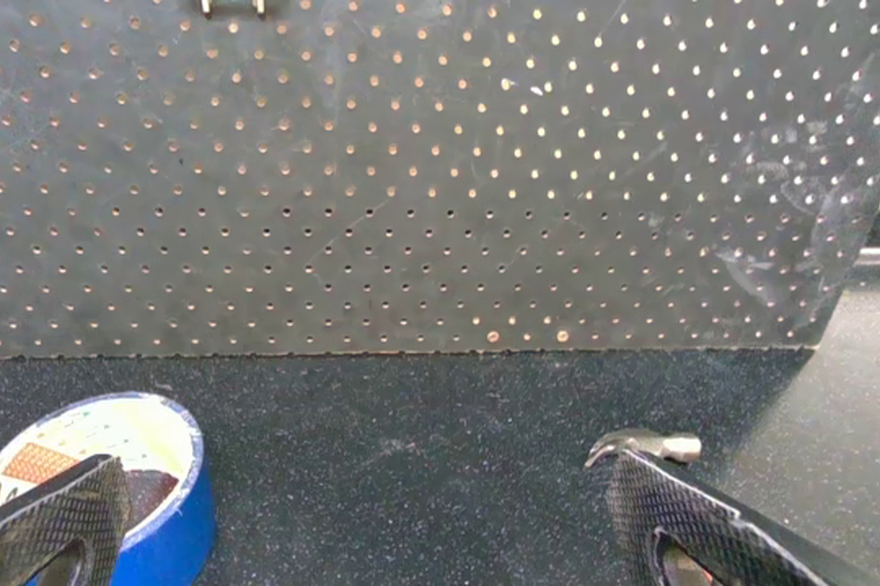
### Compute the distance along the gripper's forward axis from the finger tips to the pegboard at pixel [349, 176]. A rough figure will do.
24 centimeters

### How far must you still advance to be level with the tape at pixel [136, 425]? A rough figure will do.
13 centimeters

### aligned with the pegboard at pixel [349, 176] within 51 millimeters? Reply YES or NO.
YES

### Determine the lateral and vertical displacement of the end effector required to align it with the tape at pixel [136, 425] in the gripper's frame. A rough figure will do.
left: 12 centimeters, down: 11 centimeters

